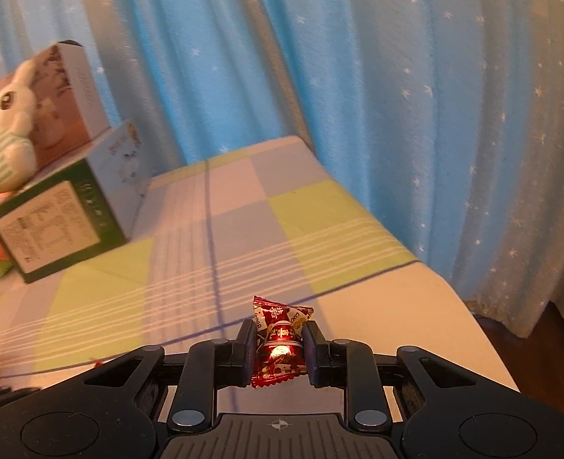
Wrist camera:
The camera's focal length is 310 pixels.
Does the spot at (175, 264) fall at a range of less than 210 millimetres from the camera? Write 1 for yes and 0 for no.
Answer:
0
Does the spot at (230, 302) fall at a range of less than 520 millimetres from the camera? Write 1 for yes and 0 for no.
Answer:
1
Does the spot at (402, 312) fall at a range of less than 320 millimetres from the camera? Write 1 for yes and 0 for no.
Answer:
1
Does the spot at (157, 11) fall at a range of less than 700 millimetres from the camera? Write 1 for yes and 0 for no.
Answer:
1
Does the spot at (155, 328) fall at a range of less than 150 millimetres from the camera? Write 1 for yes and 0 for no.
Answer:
0
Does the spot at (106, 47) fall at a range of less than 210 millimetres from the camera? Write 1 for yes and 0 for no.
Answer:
0
